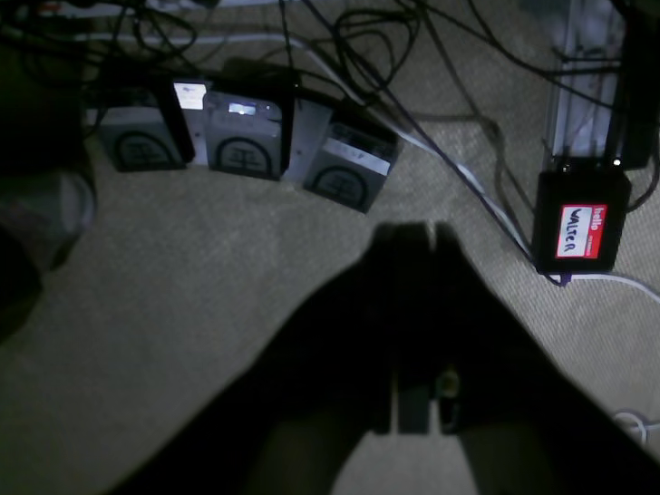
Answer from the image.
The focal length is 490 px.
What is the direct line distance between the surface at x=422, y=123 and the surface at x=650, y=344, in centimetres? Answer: Straight line: 52.5 centimetres.
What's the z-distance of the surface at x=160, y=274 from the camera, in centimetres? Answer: Somewhere near 77.2 centimetres.
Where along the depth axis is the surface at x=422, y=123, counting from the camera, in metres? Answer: It's roughly 0.601 metres from the lens.
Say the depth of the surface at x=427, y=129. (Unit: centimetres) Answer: Around 60.3 centimetres.
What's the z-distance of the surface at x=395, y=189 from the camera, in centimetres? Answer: The surface at x=395, y=189 sits about 66.5 centimetres away.
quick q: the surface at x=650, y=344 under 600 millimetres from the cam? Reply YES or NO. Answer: NO
